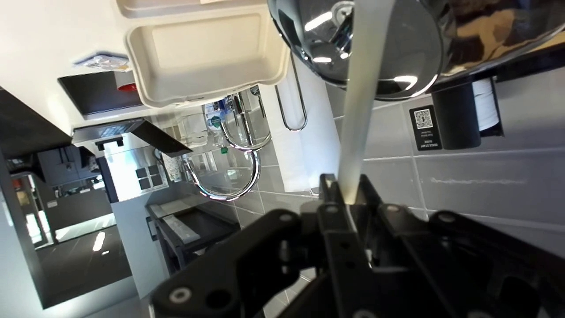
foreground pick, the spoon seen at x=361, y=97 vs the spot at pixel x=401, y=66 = the spoon seen at x=361, y=97
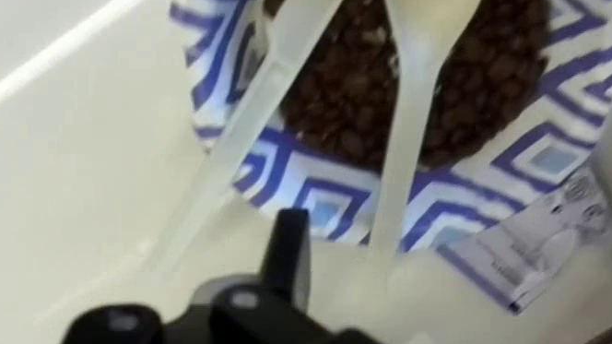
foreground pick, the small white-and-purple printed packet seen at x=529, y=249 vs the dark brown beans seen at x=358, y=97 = the dark brown beans
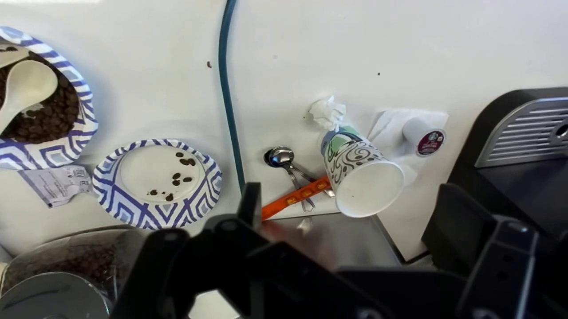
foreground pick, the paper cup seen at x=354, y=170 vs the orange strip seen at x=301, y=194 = the paper cup
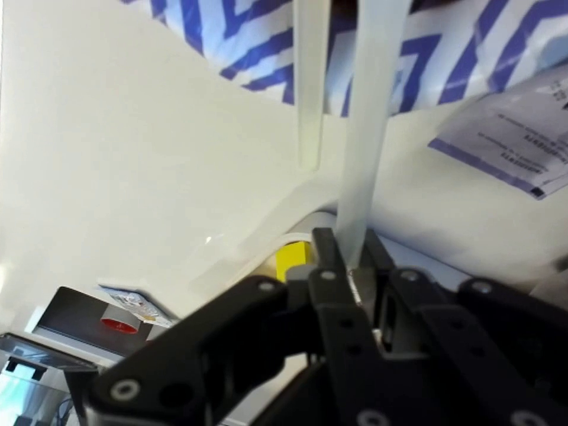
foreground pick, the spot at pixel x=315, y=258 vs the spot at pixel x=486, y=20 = the spot at pixel x=486, y=20
